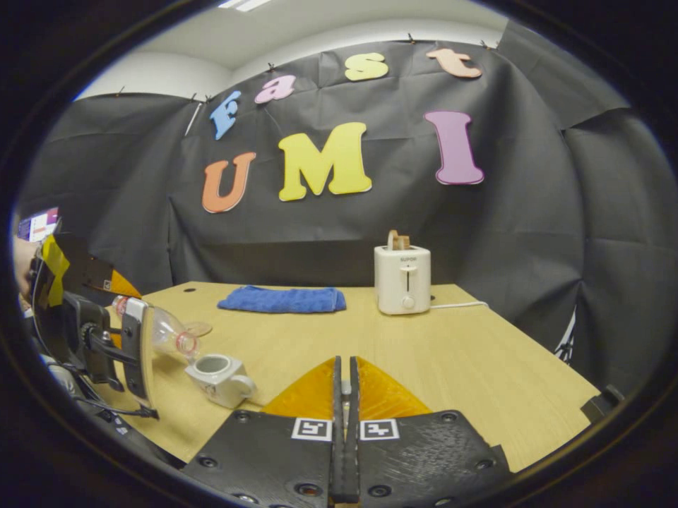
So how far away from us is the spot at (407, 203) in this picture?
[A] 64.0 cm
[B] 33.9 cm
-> A
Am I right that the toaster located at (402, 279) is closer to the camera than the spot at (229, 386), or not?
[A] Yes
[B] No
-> B
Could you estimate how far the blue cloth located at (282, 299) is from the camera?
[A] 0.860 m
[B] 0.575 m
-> B
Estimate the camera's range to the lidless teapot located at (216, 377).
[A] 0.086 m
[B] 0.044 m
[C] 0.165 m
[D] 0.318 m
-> C
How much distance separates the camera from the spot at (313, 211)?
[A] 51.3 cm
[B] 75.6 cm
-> B
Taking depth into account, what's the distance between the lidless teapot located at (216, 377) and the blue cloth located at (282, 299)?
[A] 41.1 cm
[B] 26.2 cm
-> A
